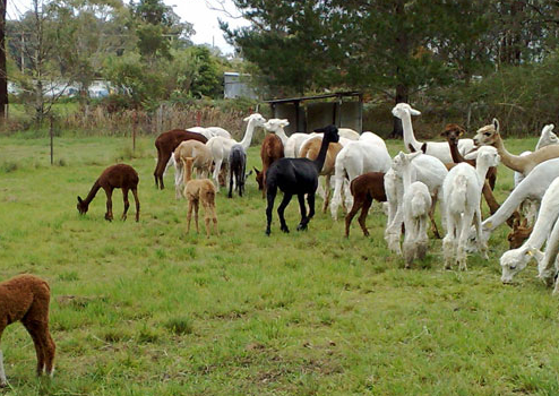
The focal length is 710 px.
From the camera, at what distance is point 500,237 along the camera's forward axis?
909 centimetres

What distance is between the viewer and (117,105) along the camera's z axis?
3452 centimetres

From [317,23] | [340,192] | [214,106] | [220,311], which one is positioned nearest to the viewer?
[220,311]

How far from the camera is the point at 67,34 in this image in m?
31.8

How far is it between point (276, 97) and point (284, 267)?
24025mm

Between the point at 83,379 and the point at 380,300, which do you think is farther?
the point at 380,300

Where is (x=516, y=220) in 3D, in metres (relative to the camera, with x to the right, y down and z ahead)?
(2.76, 0.26, 8.23)

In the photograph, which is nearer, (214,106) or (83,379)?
(83,379)

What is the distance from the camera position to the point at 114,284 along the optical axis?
7.11m

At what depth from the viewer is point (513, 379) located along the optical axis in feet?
14.9

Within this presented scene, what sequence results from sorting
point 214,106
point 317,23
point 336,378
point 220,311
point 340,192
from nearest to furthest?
point 336,378 → point 220,311 → point 340,192 → point 317,23 → point 214,106

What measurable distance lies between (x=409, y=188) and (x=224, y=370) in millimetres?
3358

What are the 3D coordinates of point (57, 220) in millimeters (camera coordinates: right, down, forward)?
(-3224, 317, 10452)

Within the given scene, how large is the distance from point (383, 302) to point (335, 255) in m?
1.93

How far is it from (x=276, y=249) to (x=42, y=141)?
17.7 meters

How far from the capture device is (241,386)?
4661 millimetres

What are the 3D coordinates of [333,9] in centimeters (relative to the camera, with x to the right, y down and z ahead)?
(191, -668, 2499)

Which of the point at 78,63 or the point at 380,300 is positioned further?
the point at 78,63

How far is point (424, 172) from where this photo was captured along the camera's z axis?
8630mm

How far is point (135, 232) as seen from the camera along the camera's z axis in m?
9.77

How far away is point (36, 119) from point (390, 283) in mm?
23726

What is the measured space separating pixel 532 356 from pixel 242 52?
22169 millimetres

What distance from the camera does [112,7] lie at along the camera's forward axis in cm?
6053
